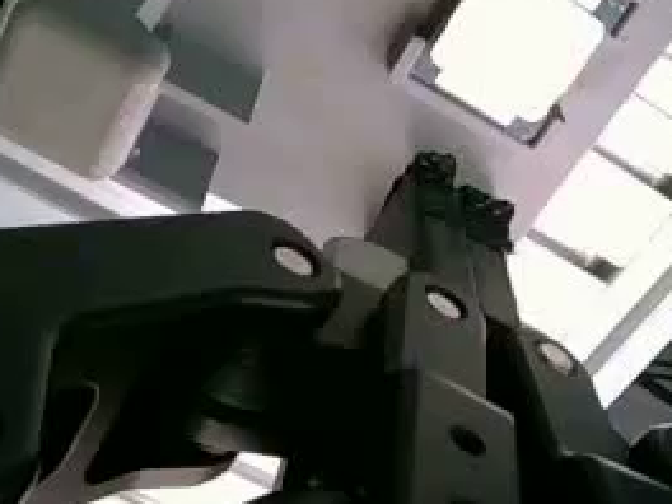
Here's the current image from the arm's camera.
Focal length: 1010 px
[request] Given pixel (383,253) and the cpu @ (530,39), return the one farther from the camera.
(A) the cpu @ (530,39)
(B) pixel (383,253)
[reply] A
[request] Depth estimate for pixel (238,166), please.
(A) 1612 millimeters
(B) 755 millimeters
(C) 353 millimeters
[reply] C
[request] Camera-to-pixel (291,217) range?
(A) 252 millimeters
(B) 525 millimeters
(C) 363 millimeters
(D) 174 millimeters
[reply] C
[request] Tell me how far into the scene pixel (324,14) sits, measured from the camera.
(A) 1351 millimeters
(B) 2751 millimeters
(C) 326 millimeters
(D) 664 millimeters
[reply] C
[request] distance from camera to pixel (505,110)?
(A) 1087 millimeters
(B) 594 millimeters
(C) 325 millimeters
[reply] C
